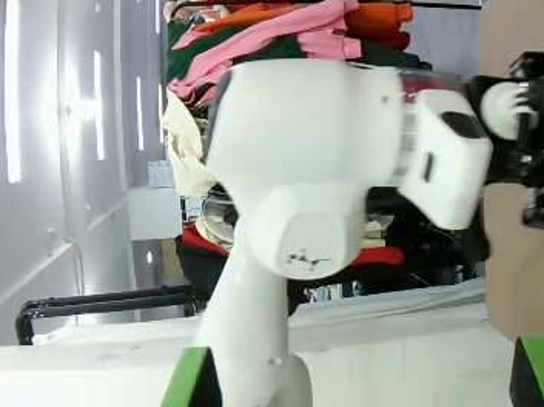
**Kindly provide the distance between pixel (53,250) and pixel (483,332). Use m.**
About 3.01 m, straight-line.

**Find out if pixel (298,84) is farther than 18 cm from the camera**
yes

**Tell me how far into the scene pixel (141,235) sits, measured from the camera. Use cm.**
That's 556 cm.

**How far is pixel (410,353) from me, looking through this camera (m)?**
That's 1.88 m.

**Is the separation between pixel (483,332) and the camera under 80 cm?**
no

